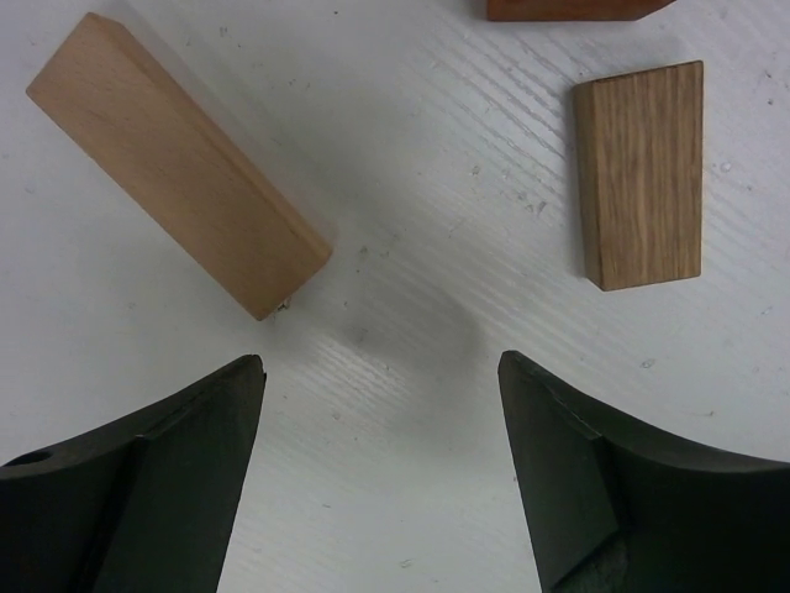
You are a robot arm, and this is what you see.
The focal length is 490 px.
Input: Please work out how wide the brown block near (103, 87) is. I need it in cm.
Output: Just about 3 cm.
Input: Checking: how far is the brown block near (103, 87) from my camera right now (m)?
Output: About 0.13 m.
